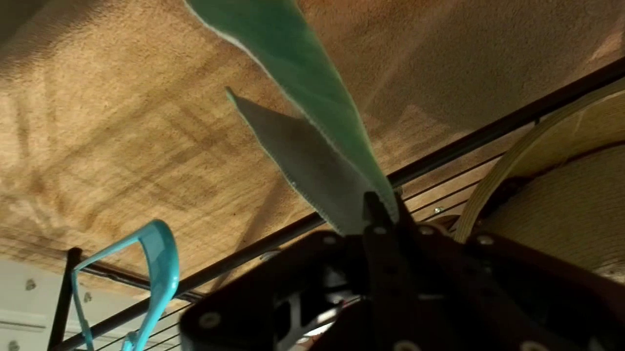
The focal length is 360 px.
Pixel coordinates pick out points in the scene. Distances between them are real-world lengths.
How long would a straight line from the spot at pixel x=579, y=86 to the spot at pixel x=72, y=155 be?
~48.5 centimeters
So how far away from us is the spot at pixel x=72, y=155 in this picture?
~38.9 centimeters
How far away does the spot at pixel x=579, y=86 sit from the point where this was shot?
~28.2 centimeters
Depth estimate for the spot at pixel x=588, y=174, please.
~31.5 centimeters
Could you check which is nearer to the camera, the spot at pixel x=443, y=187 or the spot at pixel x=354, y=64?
The spot at pixel x=354, y=64
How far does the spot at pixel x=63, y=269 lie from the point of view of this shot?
~55.2 centimeters
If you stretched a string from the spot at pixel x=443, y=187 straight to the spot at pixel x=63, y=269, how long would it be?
~62.6 centimeters
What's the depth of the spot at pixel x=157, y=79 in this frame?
~34.4 centimeters
